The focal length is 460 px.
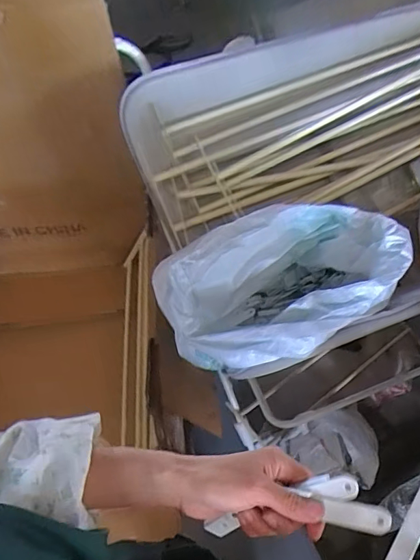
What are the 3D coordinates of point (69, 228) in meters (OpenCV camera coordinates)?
(-0.409, -0.126, 1.574)

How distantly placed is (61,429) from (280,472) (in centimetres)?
17.7

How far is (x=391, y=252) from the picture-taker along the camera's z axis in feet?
1.996

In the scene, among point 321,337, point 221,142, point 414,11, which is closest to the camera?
point 321,337

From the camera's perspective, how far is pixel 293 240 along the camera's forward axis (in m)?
0.679

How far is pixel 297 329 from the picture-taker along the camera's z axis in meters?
0.588

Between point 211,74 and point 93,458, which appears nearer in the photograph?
point 93,458

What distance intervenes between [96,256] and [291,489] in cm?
140.0

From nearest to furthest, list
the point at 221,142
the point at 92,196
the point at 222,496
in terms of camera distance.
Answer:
the point at 222,496
the point at 221,142
the point at 92,196

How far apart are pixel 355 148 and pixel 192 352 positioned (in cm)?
58.2

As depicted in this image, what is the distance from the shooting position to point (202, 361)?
70.8 centimetres

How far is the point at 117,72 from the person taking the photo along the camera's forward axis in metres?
1.166

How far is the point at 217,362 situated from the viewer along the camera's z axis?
2.253 feet

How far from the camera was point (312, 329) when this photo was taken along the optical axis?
58.5 centimetres

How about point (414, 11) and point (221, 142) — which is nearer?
point (221, 142)

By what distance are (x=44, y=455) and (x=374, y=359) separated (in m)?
1.197

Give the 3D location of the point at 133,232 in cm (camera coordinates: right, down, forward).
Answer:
(-22.4, -12.4, 158.2)

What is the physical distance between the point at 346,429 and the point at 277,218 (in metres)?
0.596

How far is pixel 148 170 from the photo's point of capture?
1.000 meters

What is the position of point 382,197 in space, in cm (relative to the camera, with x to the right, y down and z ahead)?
(36.3, -16.2, 96.2)

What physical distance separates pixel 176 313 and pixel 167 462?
12.54 inches

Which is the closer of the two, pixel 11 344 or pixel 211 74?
pixel 211 74

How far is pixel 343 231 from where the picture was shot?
695 millimetres
